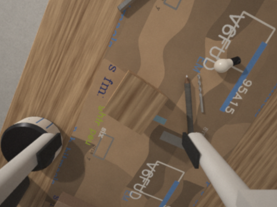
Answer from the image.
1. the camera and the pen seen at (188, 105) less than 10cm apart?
No
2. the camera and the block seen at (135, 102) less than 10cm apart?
No
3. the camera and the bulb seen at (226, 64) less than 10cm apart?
No
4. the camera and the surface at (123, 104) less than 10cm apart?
No
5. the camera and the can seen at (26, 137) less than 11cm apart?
No
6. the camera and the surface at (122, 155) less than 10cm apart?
No
